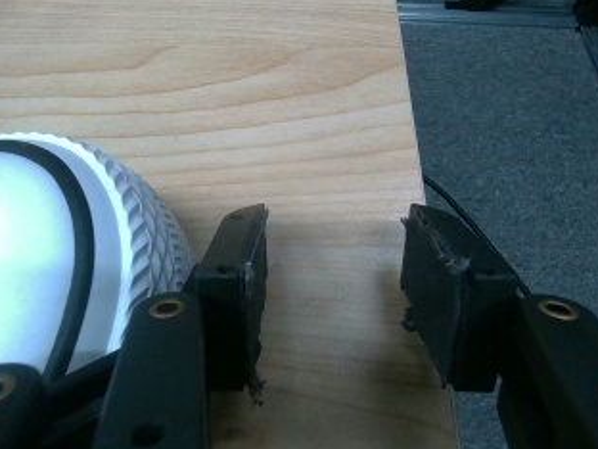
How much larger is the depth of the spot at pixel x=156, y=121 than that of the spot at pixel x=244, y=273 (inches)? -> 2.8
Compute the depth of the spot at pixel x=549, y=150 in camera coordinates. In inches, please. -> 35.2
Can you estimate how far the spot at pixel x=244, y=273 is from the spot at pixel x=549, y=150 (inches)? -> 39.4
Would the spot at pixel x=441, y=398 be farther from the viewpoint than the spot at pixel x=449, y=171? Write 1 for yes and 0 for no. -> 0
